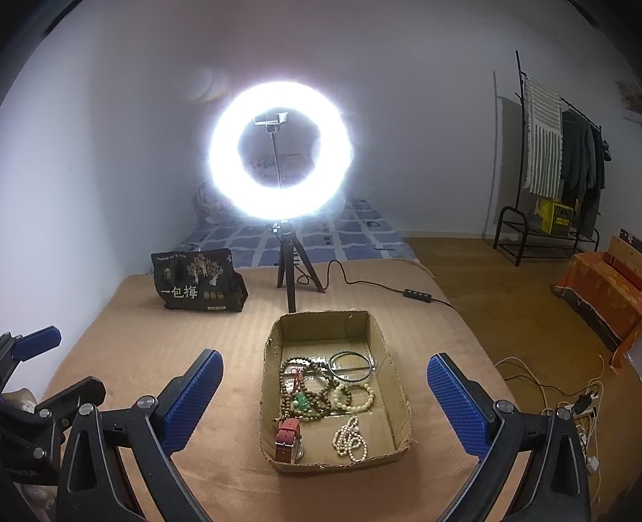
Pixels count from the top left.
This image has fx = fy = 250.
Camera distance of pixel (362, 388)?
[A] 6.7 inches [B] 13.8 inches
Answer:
[B]
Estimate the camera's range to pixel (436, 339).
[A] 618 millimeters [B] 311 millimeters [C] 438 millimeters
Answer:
[C]
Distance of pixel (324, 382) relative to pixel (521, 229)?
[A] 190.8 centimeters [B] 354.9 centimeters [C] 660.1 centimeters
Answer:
[A]
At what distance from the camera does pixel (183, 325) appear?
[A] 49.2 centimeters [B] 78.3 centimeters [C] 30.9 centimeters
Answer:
[A]
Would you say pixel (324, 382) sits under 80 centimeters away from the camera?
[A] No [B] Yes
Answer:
[B]
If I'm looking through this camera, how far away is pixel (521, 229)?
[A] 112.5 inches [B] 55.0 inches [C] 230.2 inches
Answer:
[B]
